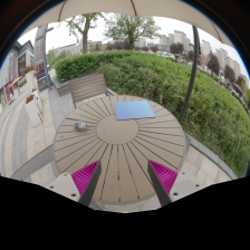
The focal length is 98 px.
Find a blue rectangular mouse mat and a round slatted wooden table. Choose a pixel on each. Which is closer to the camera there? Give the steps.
Blue rectangular mouse mat: pixel (135, 111), depth ≈ 67.5 cm
Round slatted wooden table: pixel (117, 151), depth ≈ 45.4 cm
Depths: 45.4 < 67.5
Answer: round slatted wooden table
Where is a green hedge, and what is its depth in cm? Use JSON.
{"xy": [179, 84], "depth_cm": 143.1}
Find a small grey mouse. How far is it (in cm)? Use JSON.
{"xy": [82, 126], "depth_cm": 53.7}
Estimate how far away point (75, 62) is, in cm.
249.7
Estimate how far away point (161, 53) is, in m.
4.123
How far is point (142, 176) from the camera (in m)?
0.355
